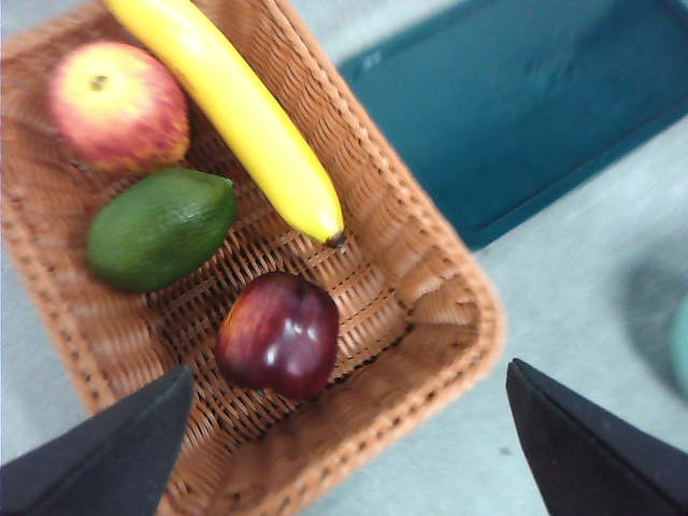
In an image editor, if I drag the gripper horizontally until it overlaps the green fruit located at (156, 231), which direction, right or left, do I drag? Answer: left
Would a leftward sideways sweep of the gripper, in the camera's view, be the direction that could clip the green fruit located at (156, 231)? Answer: yes
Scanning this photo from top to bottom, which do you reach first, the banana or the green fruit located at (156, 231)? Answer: the banana
